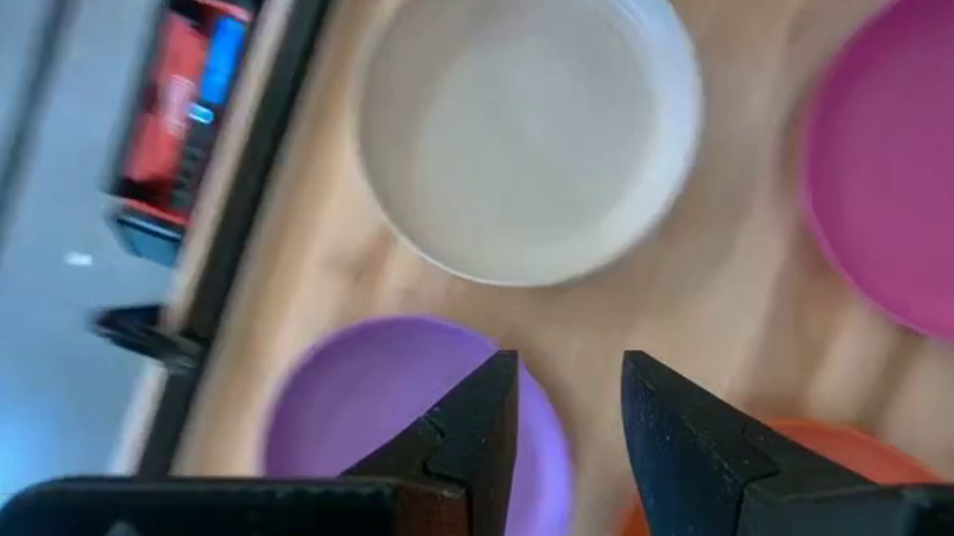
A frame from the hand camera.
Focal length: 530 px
Measured along the approach axis, the fingertips are short of the cream-white plate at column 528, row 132 by 242mm.
With respect to the gripper tips, the lateral displacement of the cream-white plate is 11mm to the left.
In the wrist camera image, pointing straight at the cream-white plate requires the gripper to move up.
